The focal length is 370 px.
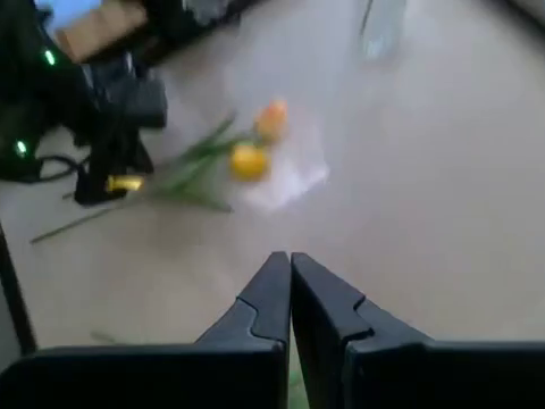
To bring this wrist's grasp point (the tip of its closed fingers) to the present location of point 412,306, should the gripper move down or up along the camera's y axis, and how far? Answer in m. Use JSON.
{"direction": "down", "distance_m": 0.087}

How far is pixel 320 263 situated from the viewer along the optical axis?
1.357 ft

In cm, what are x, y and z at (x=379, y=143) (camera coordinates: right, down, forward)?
(13.0, -7.4, 45.0)

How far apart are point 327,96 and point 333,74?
3.4cm

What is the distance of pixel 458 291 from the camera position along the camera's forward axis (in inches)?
15.09

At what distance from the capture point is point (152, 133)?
505 mm

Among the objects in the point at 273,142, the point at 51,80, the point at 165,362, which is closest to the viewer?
the point at 165,362

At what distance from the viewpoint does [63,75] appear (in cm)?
31.1

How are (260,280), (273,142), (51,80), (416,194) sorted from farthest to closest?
(273,142) > (416,194) > (51,80) > (260,280)

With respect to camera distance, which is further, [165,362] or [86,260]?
[86,260]

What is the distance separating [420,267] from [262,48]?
361 mm

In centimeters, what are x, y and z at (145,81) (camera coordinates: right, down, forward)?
(-13.4, -13.0, 38.2)

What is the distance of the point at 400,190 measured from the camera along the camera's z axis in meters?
0.427

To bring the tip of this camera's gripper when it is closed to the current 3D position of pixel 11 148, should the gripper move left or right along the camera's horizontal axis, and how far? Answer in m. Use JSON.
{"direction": "left", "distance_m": 0.212}

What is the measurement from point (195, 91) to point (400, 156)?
0.952 feet

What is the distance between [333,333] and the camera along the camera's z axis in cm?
6.4

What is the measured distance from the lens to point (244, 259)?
427mm

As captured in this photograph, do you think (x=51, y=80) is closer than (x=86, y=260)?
Yes

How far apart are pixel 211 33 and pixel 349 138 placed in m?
0.271

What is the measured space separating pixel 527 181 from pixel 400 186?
0.440ft

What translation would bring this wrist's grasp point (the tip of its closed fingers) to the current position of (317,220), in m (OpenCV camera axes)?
(0.045, 0.001, 0.320)

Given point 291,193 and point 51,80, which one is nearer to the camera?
point 51,80

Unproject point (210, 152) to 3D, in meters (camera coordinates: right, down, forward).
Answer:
(-0.082, -0.068, 0.480)

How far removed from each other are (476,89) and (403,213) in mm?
185

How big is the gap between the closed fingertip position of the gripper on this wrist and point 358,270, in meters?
0.313

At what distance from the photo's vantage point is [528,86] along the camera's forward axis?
444mm

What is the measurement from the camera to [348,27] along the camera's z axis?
20.17 inches
